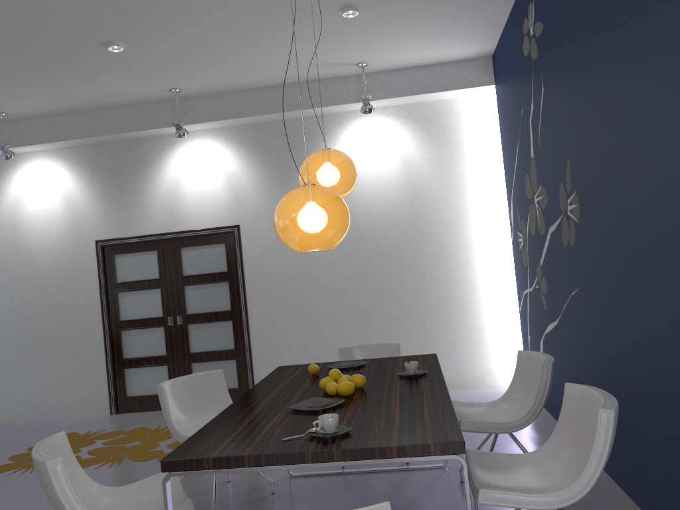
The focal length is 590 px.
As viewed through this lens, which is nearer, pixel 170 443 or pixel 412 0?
pixel 412 0

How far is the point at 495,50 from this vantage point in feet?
19.6

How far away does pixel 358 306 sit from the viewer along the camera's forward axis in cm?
660

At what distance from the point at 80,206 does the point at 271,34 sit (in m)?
3.41

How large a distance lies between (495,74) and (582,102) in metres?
2.84

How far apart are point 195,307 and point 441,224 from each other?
298cm

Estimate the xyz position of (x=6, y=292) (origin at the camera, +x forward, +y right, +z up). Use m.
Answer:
(7.09, -4.01, -0.45)

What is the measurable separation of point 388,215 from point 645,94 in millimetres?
4102

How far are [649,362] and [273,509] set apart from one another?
2.30 m

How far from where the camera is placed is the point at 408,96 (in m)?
6.29

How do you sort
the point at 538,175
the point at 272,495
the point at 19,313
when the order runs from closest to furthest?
the point at 272,495 < the point at 538,175 < the point at 19,313

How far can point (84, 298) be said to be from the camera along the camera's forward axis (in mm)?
6977

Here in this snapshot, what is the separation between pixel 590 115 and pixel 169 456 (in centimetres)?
278

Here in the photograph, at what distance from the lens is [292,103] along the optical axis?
642 cm

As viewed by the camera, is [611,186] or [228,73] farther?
[228,73]

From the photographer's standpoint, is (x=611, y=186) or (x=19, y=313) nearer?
(x=611, y=186)

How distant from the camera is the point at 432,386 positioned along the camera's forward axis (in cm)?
302

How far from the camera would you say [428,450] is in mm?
2090

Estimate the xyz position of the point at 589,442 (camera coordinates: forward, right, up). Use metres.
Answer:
(2.45, 1.04, -0.78)

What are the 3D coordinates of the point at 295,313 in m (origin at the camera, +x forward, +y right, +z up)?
(6.69, -0.50, -0.67)

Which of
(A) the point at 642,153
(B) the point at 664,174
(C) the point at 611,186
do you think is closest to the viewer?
(B) the point at 664,174

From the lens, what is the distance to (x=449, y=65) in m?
6.24

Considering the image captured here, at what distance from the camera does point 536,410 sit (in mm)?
3288
